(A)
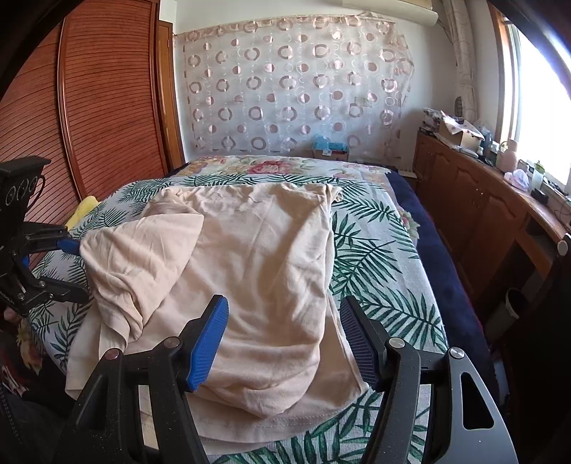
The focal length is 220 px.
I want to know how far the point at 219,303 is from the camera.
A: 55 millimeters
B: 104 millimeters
B
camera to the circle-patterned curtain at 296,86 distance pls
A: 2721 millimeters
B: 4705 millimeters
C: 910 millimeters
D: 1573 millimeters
D
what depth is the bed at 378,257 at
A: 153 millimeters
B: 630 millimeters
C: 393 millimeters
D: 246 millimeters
D
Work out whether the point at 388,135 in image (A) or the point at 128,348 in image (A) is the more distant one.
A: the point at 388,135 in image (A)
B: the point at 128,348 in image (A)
A
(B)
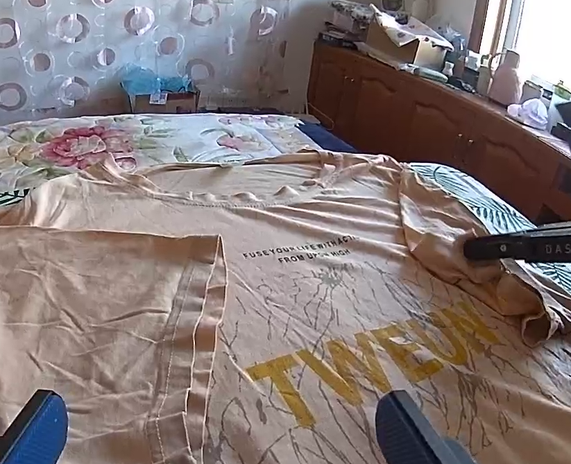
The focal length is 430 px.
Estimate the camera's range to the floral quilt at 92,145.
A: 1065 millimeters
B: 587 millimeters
A
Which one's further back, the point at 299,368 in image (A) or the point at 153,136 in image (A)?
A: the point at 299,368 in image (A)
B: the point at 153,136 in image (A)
B
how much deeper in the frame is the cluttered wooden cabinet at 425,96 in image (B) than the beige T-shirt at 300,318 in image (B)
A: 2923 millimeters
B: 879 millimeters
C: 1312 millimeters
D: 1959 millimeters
C
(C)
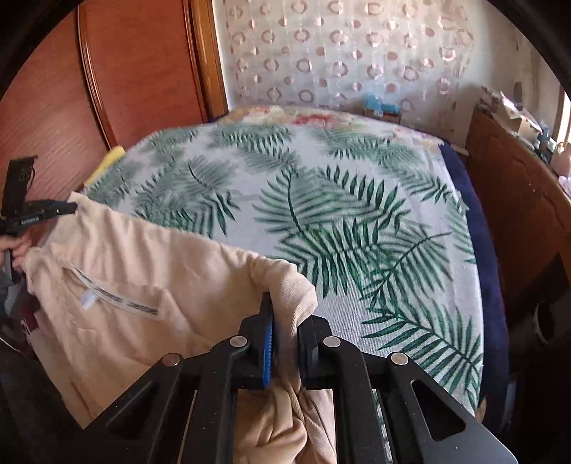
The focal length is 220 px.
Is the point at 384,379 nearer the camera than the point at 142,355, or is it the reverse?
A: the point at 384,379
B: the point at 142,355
A
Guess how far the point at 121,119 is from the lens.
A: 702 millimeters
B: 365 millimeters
A
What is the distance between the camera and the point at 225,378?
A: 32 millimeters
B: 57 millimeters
B
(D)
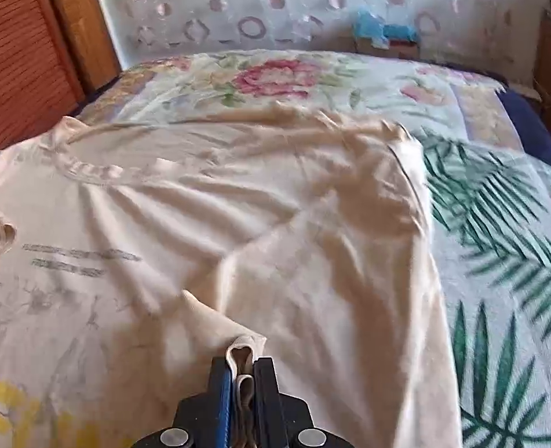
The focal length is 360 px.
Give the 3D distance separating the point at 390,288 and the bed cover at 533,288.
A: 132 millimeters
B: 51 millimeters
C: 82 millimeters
C
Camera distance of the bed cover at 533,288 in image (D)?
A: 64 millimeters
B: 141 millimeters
B
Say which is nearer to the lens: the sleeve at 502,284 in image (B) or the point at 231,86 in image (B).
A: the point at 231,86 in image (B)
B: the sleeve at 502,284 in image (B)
B
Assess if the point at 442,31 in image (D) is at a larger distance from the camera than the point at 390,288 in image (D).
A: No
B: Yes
B
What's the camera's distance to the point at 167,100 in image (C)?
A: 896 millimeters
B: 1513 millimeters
A
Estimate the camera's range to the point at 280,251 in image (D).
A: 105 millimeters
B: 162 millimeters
B
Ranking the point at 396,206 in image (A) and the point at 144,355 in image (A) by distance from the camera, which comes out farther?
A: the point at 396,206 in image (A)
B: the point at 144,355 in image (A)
A
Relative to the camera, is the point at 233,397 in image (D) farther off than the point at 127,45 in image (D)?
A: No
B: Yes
A
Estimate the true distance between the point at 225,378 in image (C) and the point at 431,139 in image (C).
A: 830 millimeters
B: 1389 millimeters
B
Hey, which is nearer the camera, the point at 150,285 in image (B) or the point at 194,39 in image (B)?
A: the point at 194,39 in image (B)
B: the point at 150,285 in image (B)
B
